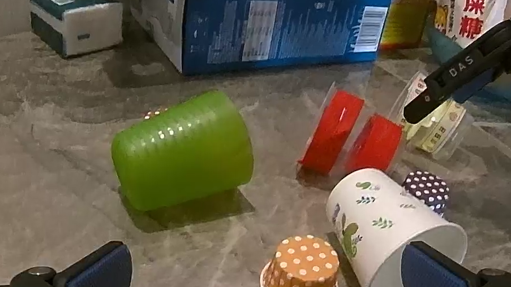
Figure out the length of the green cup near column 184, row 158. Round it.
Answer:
Roughly 9 cm.
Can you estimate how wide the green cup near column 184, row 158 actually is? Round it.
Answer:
7 cm, roughly.
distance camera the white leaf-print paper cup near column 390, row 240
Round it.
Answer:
About 21 cm from the camera.
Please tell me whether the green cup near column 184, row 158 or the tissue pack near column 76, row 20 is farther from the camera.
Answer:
My answer is the tissue pack.
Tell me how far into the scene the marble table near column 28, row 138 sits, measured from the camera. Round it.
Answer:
That's 33 cm.
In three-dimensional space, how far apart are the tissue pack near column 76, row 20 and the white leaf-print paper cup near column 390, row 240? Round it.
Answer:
~44 cm
